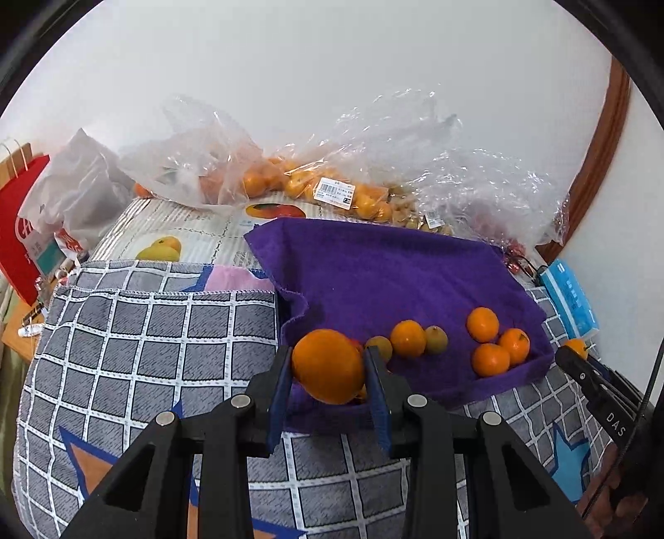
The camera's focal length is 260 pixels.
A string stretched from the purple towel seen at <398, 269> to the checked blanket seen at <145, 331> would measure 0.283 m.
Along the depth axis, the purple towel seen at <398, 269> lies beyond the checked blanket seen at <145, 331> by 0.119 m.
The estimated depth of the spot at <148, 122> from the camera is 0.303 m.
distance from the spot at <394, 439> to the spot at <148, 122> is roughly 0.547 m
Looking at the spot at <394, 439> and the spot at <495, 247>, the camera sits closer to the spot at <394, 439>.
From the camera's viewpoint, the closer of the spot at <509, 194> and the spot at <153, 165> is the spot at <153, 165>.
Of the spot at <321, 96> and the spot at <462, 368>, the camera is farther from the spot at <321, 96>.
